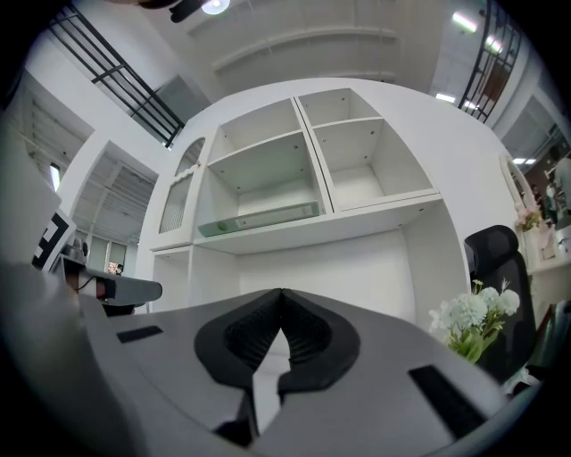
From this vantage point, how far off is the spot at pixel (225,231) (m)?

0.335 m.

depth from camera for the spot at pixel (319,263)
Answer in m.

0.485 m.

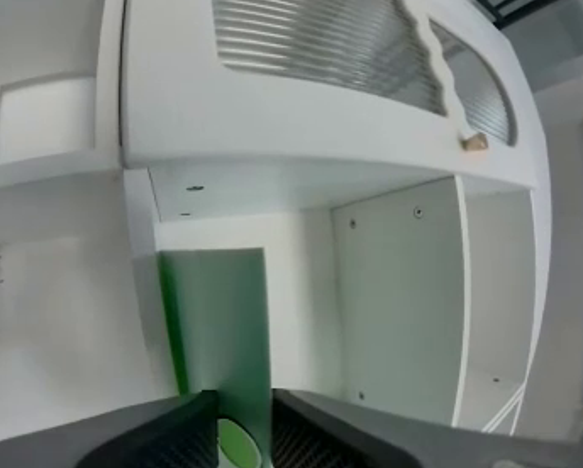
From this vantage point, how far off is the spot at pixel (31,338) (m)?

0.244 m.

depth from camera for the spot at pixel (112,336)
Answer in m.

0.304 m.

